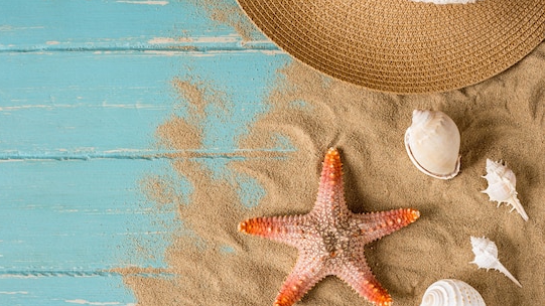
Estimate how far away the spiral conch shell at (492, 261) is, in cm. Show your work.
Edge pixels: (470, 237), (521, 287)
Actual size: about 5.8 cm
Size in pixels = sqrt((521 - 470)^2 + (287 - 237)^2) = 71 px
Focal length: about 1090 px
Depth = focal length * actual size / size in pixels = 1090 * 5.8 / 71 = 89.0 cm
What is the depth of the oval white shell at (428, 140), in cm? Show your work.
Edge pixels: (432, 110), (432, 176)
Actual size: about 5.3 cm
Size in pixels = 176 - 110 = 66 px
Depth = focal length * actual size / size in pixels = 1090 * 5.3 / 66 = 87.5 cm
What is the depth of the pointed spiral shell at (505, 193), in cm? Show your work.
Edge pixels: (487, 158), (527, 220)
Actual size: about 6.0 cm
Size in pixels = sqrt((527 - 487)^2 + (220 - 158)^2) = 74 px
Depth = focal length * actual size / size in pixels = 1090 * 6.0 / 74 = 88.4 cm
